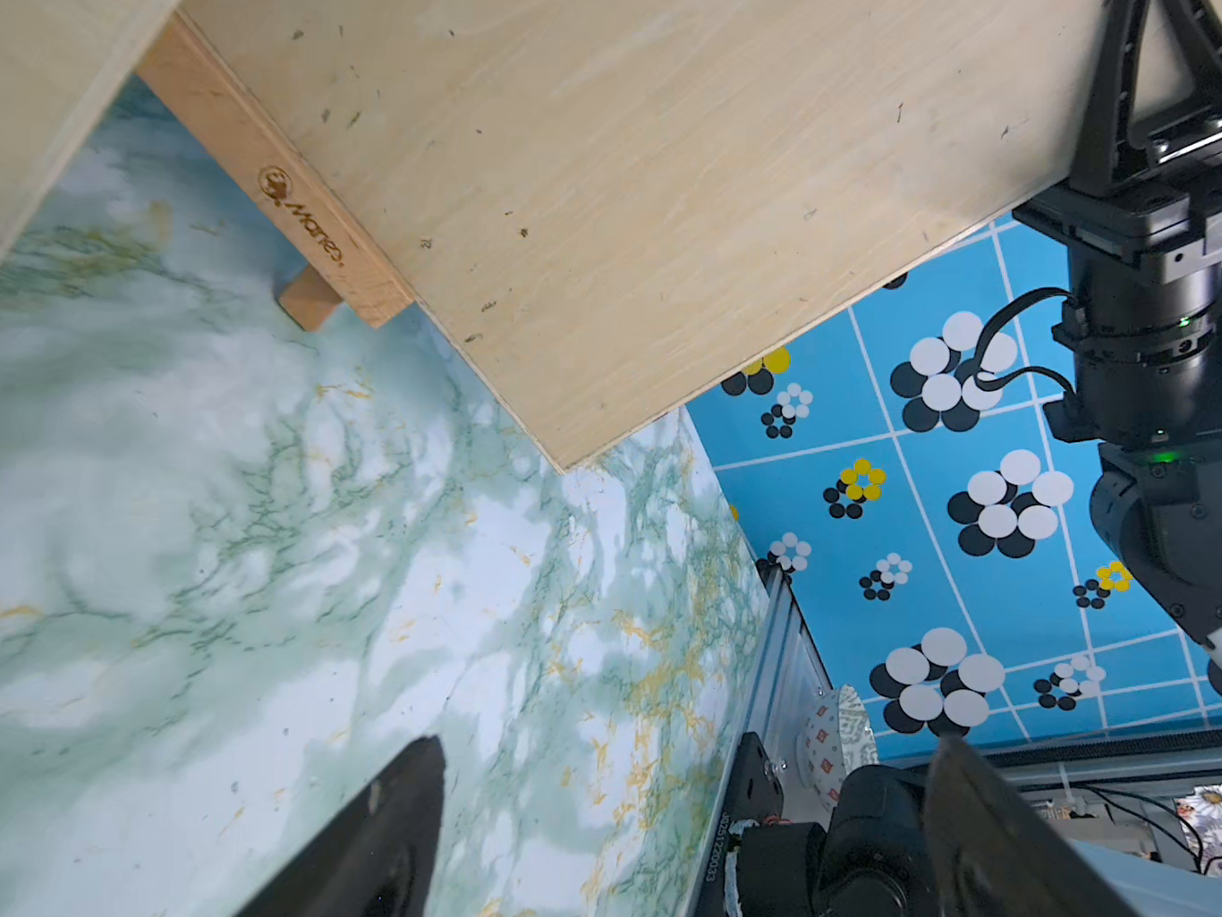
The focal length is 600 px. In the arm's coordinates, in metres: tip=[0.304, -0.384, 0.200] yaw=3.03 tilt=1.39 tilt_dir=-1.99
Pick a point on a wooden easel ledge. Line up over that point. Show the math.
Wooden easel ledge: pixel (289, 194)
Where the gripper would land: (118, 876)
Error right in the picture ≈ -0.071 m (measured parallel to the ground, though from here the point appears right of the landing spot)
Error up in the picture ≈ 0.182 m
Picture right, in the arm's axes = (cos(yaw), sin(yaw)) = (cos(3.03), sin(3.03)) = (-0.994, 0.111)
Picture up, in the arm's axes = (-sin(yaw), cos(yaw)) = (-0.111, -0.994)
Move = error right * picture right + error up * picture up = -0.071 * (-0.994, 0.111) + 0.182 * (-0.111, -0.994) = (0.050, -0.189) m
New position = tip + move = (0.304, -0.384) + (0.050, -0.189) = (0.354, -0.573) m
Distance to move = sqrt(0.050^2 + (-0.189)^2) = 0.196 m
Lined up before the move (within 0.02 m)? 0.196 >= 0.02, so no
